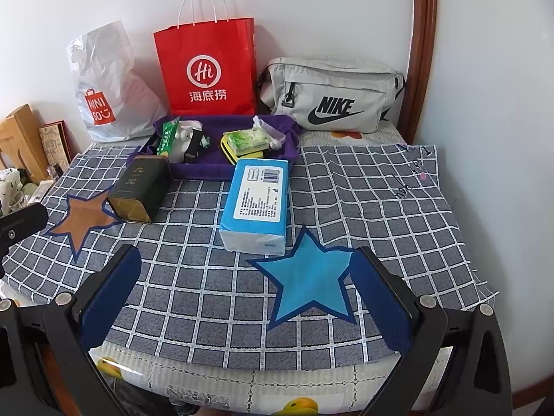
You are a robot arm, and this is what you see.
Q: Please work out how wide the blue tissue pack is. Reply in plain English.
A: Edge to edge, the blue tissue pack spans 3.5 inches.
Q: Measure the straight-line distance from the NIKE bag at (328, 96) to the blue star at (308, 277). Reply in plain English.
A: The NIKE bag at (328, 96) and the blue star at (308, 277) are 16.5 inches apart.
Q: How much distance separates the camera from the purple tray? Reply in plain English.
A: The z-distance from the camera to the purple tray is 18.1 inches.
Q: which is deeper the NIKE bag at (328, 96) or the blue star at (308, 277)
Reply in plain English.
A: Of the NIKE bag at (328, 96) and the blue star at (308, 277), the more remote from the camera is the NIKE bag.
